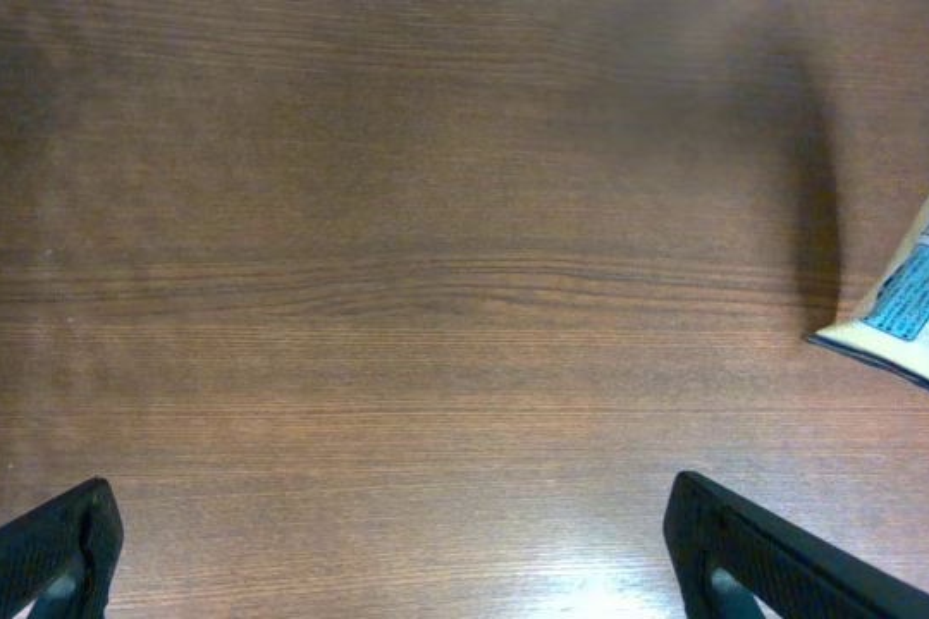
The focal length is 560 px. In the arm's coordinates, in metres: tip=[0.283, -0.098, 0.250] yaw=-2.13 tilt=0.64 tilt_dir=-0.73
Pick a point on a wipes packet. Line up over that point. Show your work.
Wipes packet: at (890, 336)
Going straight down, the gripper lands at: (341, 433)
Offset right in the image ≈ 0.350 m
Offset up in the image ≈ 0.065 m
Image right, in the arm's axes = (cos(yaw), sin(yaw)) = (cos(-2.13), sin(-2.13)) = (-0.531, -0.848)
Image up, in the arm's axes = (-sin(yaw), cos(yaw)) = (0.848, -0.531)
Move = offset right × image right + offset up × image up = 0.350 × (-0.531, -0.848) + 0.065 × (0.848, -0.531) = (-0.131, -0.331) m
New position = tip + move = (0.283, -0.098) + (-0.131, -0.331) = (0.152, -0.429) m
Distance to move = √((-0.131)² + (-0.331)²) = 0.356 m
Lined up to begin with (within 0.02 m)? 0.356 ≥ 0.02, so no
